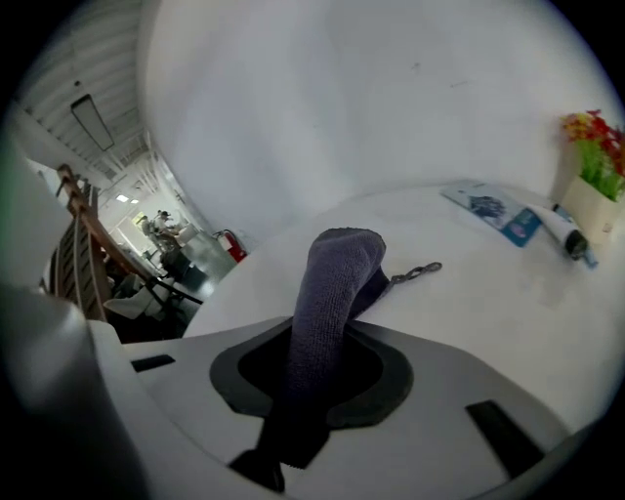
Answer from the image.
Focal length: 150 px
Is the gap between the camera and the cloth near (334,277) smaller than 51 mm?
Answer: No.
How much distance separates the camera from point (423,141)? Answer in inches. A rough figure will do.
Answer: Point (423,141) sits about 8 in away.
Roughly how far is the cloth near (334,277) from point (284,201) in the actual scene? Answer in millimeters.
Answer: Around 510 mm, point to point.
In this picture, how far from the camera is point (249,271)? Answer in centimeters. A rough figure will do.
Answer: Estimated at 22 cm.
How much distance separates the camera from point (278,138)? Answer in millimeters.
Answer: Roughly 365 mm.
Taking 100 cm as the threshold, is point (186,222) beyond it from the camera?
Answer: Yes.
